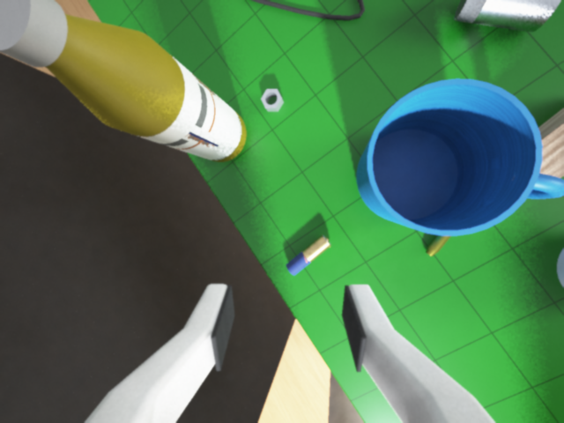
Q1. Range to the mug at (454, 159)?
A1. Roughly 22.4 cm

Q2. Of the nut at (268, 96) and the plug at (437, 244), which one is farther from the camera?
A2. The nut

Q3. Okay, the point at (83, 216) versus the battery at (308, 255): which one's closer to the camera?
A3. The battery at (308, 255)

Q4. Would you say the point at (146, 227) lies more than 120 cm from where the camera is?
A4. No

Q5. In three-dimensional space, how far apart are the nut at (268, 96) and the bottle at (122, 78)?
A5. Roughly 15.5 cm

